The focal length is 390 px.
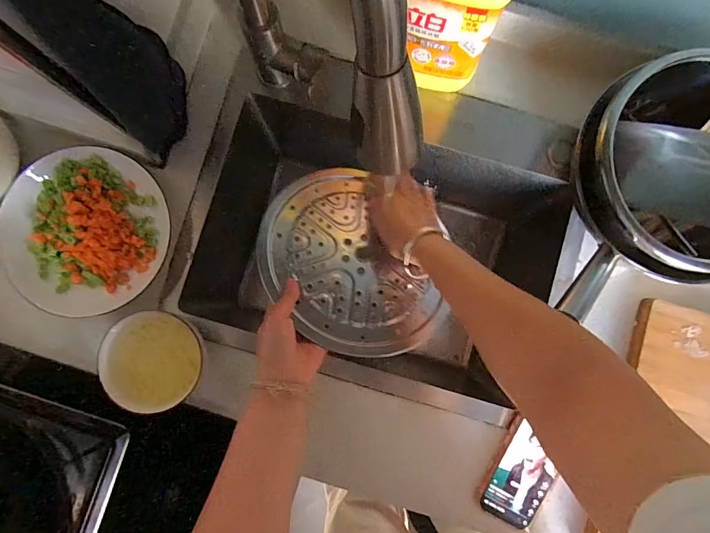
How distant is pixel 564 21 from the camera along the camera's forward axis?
486mm

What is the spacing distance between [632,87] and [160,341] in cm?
58.6

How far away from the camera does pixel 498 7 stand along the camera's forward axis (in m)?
0.370

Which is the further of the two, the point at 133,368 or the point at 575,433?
the point at 133,368

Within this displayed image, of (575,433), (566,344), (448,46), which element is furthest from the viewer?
(448,46)

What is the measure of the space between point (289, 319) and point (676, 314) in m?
0.475

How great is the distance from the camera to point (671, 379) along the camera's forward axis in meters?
0.485

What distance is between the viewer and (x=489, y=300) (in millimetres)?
359

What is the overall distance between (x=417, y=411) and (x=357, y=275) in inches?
7.86

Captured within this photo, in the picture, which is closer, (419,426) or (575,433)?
(575,433)

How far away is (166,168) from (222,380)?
280 mm

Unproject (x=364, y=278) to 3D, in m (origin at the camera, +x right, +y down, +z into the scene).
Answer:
(0.011, 0.015, 0.460)

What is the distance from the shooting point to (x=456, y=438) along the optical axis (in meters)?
0.500

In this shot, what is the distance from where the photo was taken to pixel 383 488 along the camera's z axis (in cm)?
49.6

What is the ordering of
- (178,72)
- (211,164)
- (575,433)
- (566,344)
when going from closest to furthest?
1. (575,433)
2. (566,344)
3. (178,72)
4. (211,164)

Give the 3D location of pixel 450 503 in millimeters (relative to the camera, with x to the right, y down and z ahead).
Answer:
(120, 298, 490)

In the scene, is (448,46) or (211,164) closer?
(448,46)

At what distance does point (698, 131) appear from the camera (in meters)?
0.450

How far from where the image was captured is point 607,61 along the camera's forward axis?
1.619 feet

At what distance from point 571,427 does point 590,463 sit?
2.4cm

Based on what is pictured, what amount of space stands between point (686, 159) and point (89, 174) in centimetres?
72.2

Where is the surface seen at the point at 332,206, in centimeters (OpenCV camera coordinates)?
(-2.8, -7.6, 49.4)

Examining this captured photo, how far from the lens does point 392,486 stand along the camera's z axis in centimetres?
49.7
